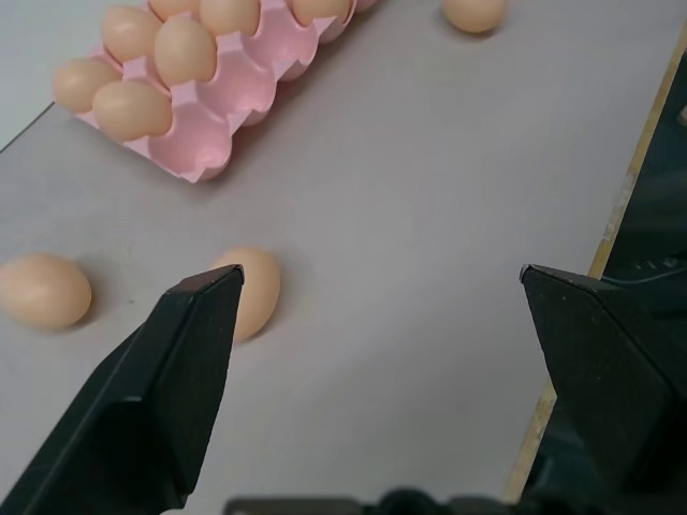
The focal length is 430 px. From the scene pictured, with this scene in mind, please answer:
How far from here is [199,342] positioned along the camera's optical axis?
0.243 feet

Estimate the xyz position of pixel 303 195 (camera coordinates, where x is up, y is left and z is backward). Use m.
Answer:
(0.038, 0.024, -0.252)

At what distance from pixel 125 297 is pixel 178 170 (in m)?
0.080

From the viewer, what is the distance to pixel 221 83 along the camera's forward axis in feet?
0.875

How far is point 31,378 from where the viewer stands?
0.219 m

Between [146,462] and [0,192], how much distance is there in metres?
0.301

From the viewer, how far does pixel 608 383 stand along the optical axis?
2.81 inches

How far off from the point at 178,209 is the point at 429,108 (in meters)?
0.170

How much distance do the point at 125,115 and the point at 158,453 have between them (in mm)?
235

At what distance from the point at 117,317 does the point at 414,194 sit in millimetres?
179

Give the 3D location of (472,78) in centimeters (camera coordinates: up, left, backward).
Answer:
(12.0, -8.6, -27.8)

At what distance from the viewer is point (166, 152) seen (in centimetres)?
25.1

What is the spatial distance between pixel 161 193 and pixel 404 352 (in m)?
0.177

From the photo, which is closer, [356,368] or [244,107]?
[356,368]

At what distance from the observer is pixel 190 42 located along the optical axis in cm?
25.6

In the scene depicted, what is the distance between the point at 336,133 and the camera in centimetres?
27.0

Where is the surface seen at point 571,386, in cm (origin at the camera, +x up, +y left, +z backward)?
(-2.6, -4.6, -8.4)

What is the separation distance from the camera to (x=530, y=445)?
7.30 inches

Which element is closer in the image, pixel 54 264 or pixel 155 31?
pixel 54 264

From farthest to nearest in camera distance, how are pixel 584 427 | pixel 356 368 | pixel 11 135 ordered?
1. pixel 11 135
2. pixel 356 368
3. pixel 584 427

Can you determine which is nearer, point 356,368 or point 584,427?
point 584,427

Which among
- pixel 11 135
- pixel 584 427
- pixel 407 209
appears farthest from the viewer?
pixel 11 135

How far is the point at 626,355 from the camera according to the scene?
0.067 meters
